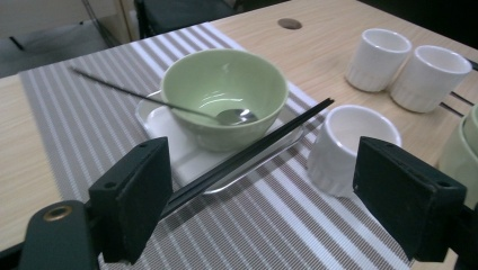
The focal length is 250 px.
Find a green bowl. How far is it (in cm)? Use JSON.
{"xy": [220, 80], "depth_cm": 29.0}
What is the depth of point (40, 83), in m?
0.317
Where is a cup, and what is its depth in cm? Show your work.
Position in the image: (352, 120)
Opposite edges: (313, 183), (379, 114)
Span in the image = √((379 - 313)² + (183 - 114)²) = 95 px
Actual span ≈ 8.8 cm
Depth = focal length · actual span / span in the image = 250 · 8.8 / 95 = 23.2 cm
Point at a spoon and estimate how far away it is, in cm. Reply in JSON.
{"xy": [232, 116], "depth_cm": 26.4}
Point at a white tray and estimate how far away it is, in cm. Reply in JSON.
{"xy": [193, 160], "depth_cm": 25.6}
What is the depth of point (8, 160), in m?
0.241
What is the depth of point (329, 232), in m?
0.217
